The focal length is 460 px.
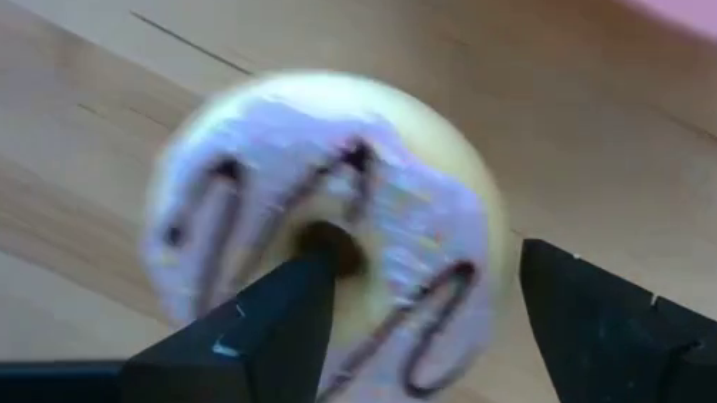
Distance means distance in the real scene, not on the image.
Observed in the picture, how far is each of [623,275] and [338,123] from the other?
0.08 m

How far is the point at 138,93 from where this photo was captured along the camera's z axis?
125mm

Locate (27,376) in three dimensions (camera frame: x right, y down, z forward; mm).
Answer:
(-24, 13, 36)

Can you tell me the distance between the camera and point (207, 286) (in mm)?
106

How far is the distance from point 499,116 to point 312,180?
0.156ft

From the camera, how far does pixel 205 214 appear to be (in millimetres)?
100

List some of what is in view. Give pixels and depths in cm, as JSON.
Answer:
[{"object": "lilac-frosted donut", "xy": [332, 239], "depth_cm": 9.9}]

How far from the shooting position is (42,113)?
0.439 feet

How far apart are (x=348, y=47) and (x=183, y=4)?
0.04 meters

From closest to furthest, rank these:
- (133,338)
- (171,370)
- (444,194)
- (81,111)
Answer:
(171,370), (444,194), (81,111), (133,338)

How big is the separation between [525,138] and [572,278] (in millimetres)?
39

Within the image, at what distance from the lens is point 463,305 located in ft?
0.32

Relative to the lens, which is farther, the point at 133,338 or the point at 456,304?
the point at 133,338

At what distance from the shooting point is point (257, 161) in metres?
0.09

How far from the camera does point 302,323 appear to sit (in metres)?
0.08

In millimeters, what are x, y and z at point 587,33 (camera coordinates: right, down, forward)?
(50, -37, 97)

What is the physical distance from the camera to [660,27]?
0.307 ft

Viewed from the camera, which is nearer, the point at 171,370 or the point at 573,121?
the point at 171,370
